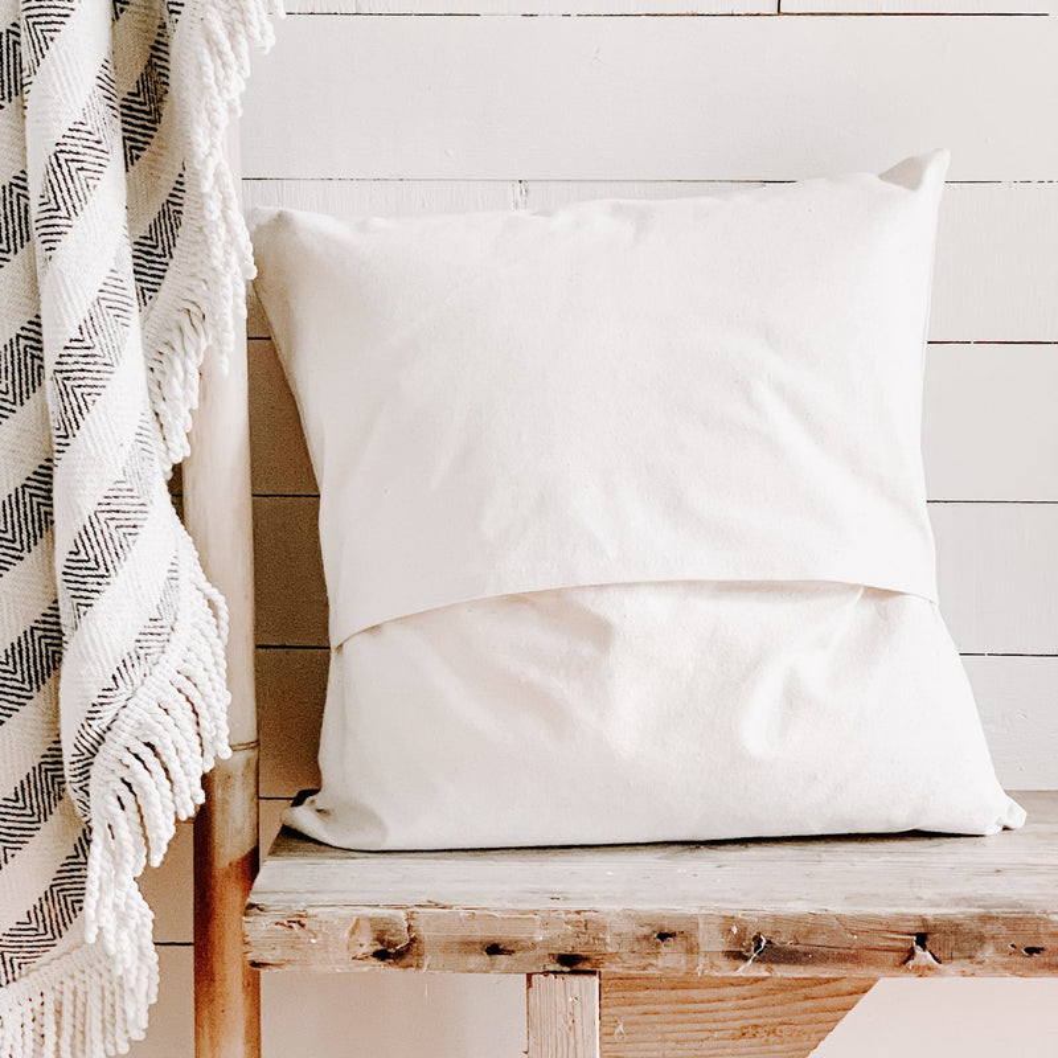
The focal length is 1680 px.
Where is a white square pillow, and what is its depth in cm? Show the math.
Location: (627, 517)
Endpoints: (283, 210), (902, 829)
Apparent span = sqrt((902 - 283)^2 + (829 - 210)^2) = 875 px
Physical span ≈ 54.0 cm
Distance = focal length * physical span / apparent span = 1680 * 54.0 / 875 = 103.7 cm
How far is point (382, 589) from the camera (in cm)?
104.1
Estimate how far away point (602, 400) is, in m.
1.035
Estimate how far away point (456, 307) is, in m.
1.054
